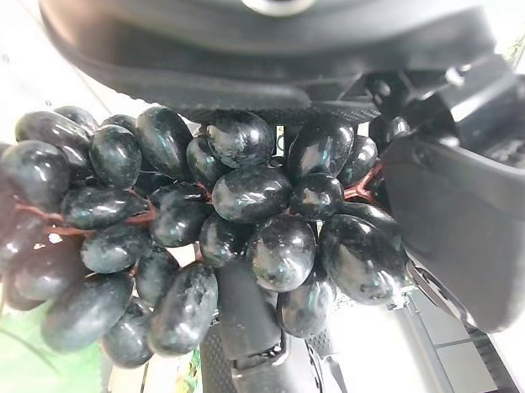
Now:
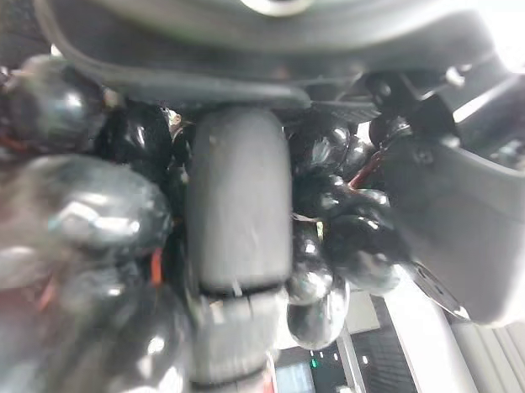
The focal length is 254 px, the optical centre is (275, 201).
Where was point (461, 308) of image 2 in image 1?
on the gripper
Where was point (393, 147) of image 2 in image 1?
on the gripper
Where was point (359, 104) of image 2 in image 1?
on the gripper
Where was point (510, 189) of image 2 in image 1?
moved
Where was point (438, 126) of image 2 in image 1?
on the gripper
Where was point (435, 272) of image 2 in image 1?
on the gripper
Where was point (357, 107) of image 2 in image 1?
on the gripper
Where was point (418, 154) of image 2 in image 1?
on the gripper
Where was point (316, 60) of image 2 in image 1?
on the gripper
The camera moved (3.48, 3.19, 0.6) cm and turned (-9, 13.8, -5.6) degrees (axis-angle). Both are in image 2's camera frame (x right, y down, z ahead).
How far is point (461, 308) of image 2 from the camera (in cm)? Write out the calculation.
Match in image 1: it moves with the camera, so can't triangulate
Depth ≈ 7.6 cm
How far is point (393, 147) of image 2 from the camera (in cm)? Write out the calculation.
Match in image 1: it moves with the camera, so can't triangulate
Depth ≈ 7.6 cm
